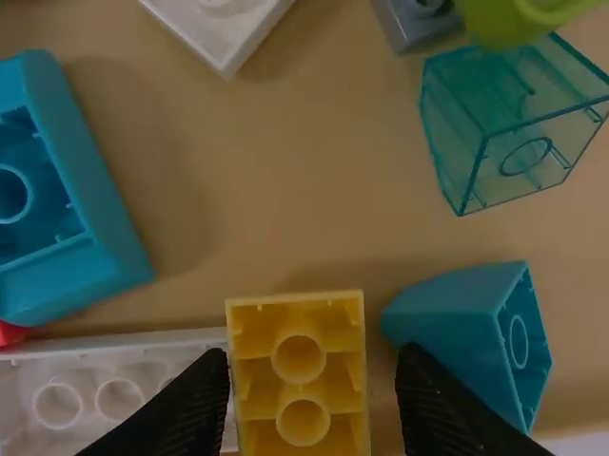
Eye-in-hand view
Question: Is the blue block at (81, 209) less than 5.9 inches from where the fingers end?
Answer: yes

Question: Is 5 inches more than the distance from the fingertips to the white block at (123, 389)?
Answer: yes

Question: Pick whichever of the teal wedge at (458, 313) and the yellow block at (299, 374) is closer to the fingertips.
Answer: the yellow block

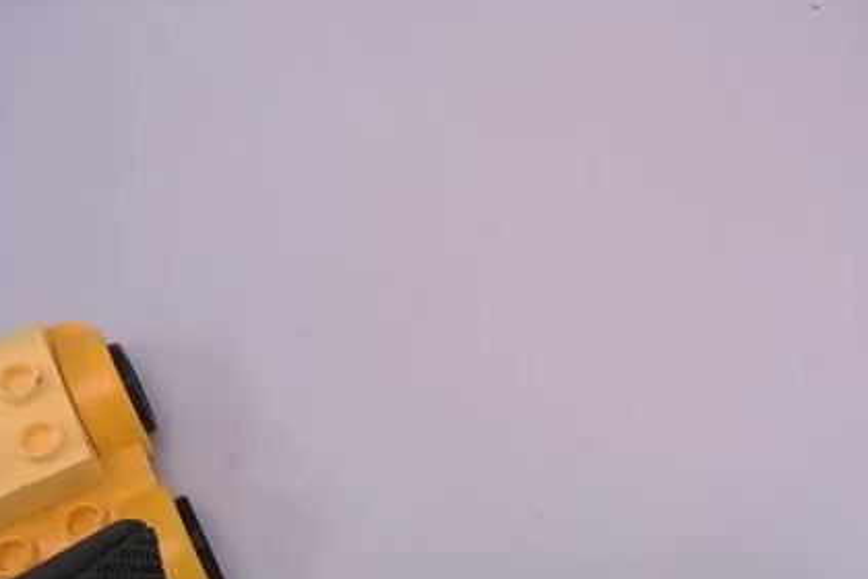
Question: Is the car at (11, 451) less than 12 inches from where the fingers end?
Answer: yes

